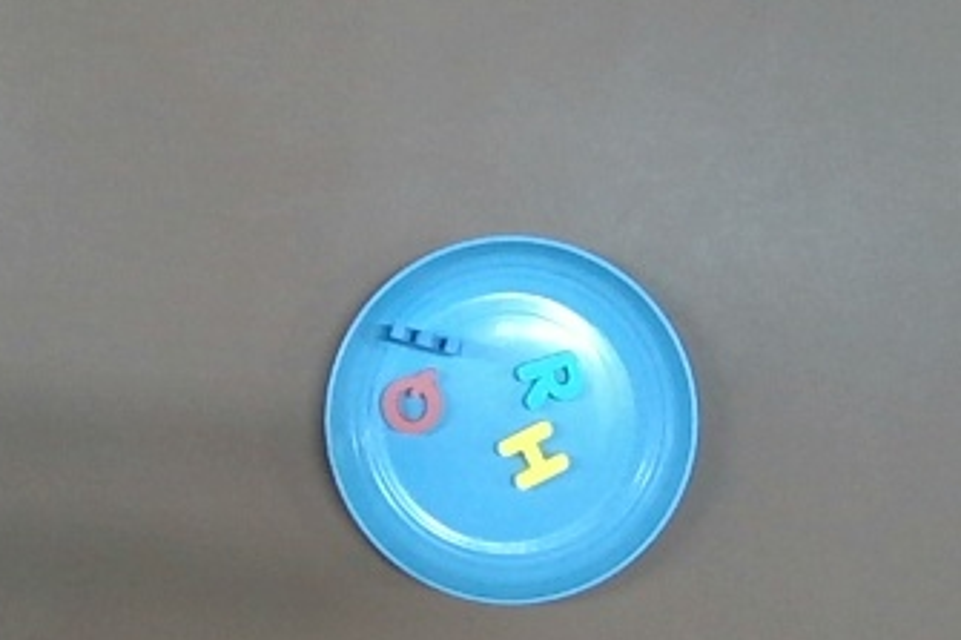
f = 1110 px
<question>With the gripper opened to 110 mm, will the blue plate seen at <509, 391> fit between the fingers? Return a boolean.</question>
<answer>False</answer>
